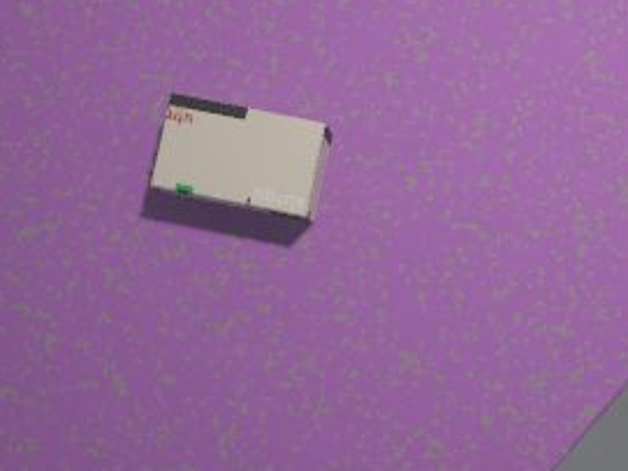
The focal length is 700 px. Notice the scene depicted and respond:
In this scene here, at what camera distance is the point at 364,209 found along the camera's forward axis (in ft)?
0.975

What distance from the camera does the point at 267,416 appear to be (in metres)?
0.298

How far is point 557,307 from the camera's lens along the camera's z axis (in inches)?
11.14

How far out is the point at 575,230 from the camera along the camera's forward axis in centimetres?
28.4

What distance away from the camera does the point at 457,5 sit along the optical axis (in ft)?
0.975

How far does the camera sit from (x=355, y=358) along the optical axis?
0.294 m

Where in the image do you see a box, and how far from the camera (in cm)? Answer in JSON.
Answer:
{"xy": [242, 156], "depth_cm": 28.1}

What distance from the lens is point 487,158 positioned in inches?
11.46
